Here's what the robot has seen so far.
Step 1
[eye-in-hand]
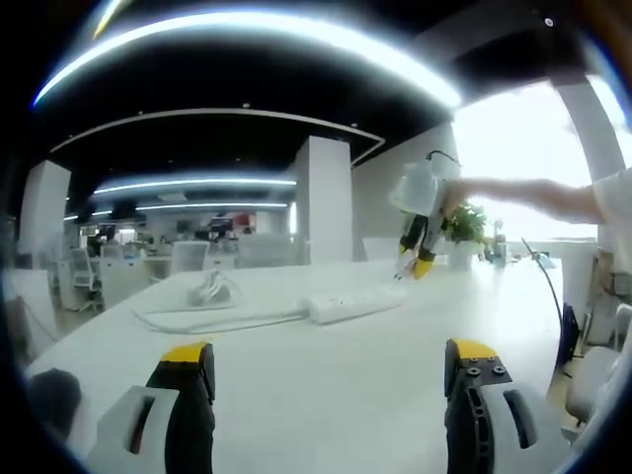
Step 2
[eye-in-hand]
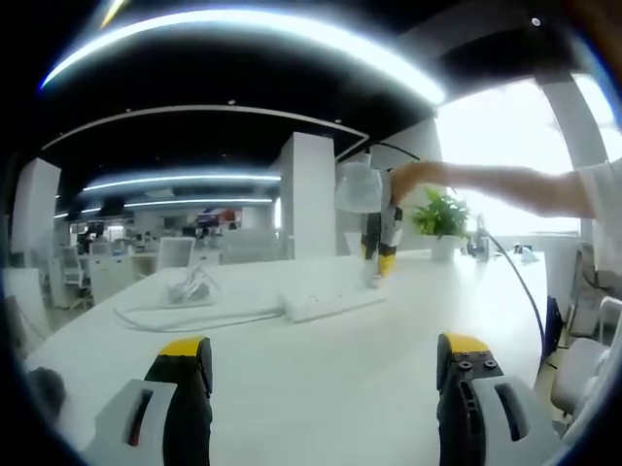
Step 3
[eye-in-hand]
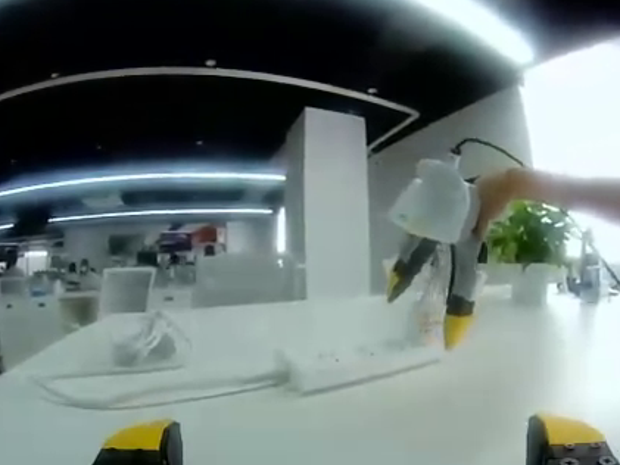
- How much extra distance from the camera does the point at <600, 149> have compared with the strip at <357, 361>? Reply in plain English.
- Close to 0.832m.
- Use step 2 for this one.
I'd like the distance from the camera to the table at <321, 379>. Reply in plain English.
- It's roughly 0.157m from the lens.
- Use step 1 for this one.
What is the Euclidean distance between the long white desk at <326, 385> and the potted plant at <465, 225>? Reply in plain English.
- That's roughly 0.969m.
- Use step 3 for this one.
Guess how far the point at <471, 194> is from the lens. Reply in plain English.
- It's about 0.301m away.
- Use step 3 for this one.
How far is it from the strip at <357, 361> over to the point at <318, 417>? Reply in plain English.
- Estimated: 0.094m.
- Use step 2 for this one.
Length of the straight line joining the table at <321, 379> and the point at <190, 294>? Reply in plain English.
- approx 0.331m
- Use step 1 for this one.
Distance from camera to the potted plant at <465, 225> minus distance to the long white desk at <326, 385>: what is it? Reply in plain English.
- 0.668m, approximately.
